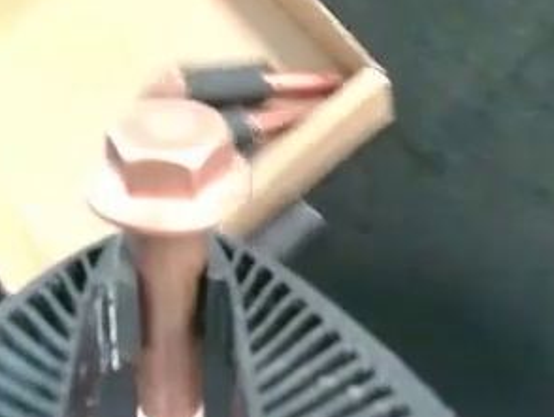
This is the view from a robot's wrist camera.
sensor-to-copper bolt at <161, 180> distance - 0.115 m
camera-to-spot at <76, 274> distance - 0.123 m
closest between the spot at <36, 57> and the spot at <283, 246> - the spot at <283, 246>
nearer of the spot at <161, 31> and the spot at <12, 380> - the spot at <12, 380>
